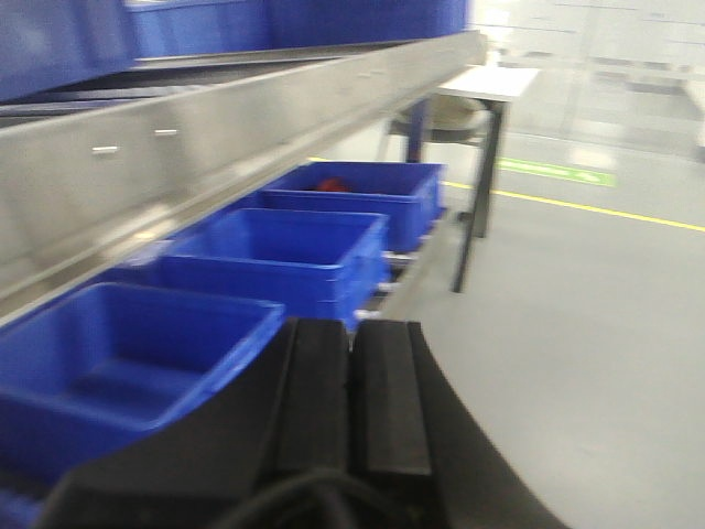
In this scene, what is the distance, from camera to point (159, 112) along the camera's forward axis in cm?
40.7

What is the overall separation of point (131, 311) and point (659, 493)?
123.4cm

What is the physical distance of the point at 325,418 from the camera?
3.39 inches

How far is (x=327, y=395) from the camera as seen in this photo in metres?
0.092

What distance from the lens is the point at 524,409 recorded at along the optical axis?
1.494 meters

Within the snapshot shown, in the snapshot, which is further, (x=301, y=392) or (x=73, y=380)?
(x=73, y=380)

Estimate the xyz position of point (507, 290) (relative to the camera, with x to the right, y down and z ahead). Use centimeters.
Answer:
(64.0, 18.7, 207.5)

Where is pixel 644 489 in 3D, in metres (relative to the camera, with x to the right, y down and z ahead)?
(0.708, 0.576, 1.266)

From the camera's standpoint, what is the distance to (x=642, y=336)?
1825 millimetres

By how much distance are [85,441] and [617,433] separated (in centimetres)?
128.6

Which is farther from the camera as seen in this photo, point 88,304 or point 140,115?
point 88,304

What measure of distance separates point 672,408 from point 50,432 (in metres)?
1.535

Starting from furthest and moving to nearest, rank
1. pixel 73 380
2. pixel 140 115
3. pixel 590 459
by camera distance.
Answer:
pixel 590 459
pixel 73 380
pixel 140 115

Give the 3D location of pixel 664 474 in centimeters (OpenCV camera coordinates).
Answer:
(78.0, 55.8, 130.9)

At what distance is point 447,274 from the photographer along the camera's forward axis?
216.2 centimetres

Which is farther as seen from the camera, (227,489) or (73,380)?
(73,380)

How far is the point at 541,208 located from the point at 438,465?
295.9 cm

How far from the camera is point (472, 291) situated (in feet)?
6.752

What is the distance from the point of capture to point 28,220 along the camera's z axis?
315mm

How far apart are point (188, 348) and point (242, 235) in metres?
0.520

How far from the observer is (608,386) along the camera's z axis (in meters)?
1.592

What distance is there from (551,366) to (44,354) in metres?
1.372

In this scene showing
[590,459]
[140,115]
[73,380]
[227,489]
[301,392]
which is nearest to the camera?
[227,489]
